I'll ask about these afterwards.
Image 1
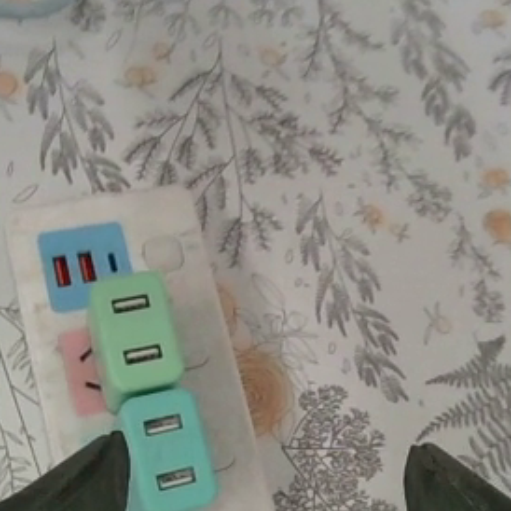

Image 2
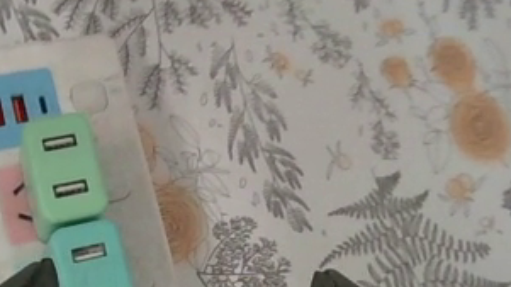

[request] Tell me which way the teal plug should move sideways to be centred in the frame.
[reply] Right.
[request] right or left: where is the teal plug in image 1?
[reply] Left.
